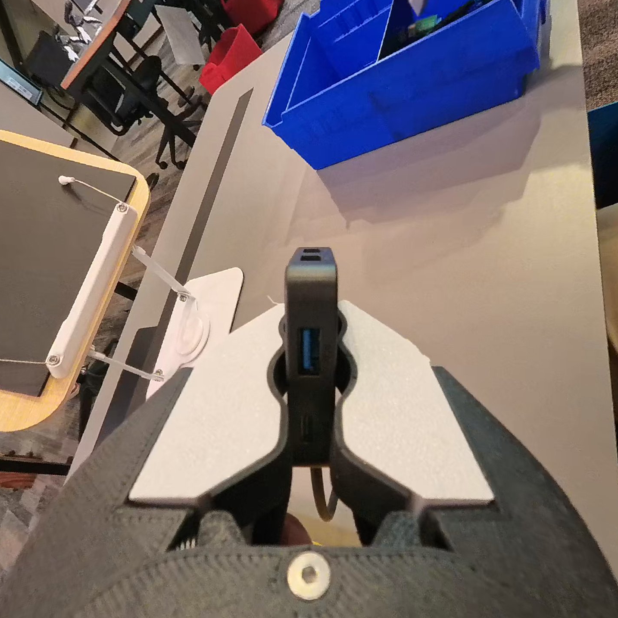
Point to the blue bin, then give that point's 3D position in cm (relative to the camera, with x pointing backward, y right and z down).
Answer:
(404, 100), at (-39.5, 10.6, -22.1)

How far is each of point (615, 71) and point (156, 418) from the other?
5.106ft

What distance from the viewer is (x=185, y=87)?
397.5cm

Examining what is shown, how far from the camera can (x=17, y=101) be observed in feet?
16.833

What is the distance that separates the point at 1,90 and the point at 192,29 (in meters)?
3.831

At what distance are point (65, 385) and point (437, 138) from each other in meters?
0.490

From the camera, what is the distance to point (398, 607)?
42 millimetres

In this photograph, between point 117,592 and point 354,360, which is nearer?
point 117,592

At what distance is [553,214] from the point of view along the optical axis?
0.972 ft

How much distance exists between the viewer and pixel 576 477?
212mm

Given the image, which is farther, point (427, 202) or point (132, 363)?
point (132, 363)

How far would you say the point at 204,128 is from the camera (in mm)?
909

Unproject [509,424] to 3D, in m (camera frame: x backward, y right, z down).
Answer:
(-0.246, 0.148, 0.087)

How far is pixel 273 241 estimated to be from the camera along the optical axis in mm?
525

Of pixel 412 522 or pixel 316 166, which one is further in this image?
pixel 316 166

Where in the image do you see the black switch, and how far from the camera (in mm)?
(310, 301), 86 mm

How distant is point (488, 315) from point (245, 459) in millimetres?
278

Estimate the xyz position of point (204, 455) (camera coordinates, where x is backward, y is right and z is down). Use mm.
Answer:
(-68, -21, 30)

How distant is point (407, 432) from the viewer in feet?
0.239
